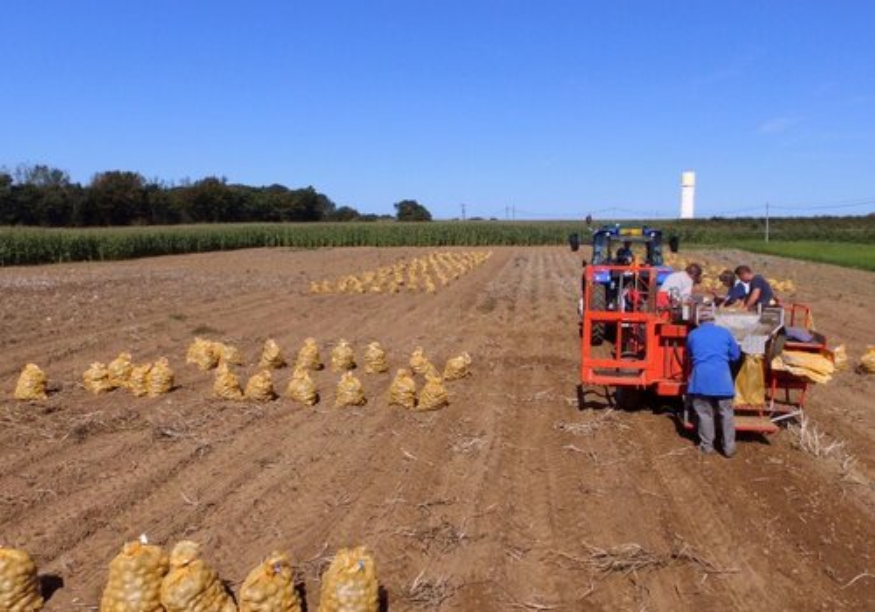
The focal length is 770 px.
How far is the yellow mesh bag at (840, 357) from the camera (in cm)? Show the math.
Edge pixels: (839, 344), (842, 369)
Physical span ≈ 38.8 cm
Span in pixels = √((842 − 839)² + (369 − 344)²) = 25 px
Depth = focal length × physical span ÷ span in pixels = 770 × 38.8 ÷ 25 = 1195.0 cm
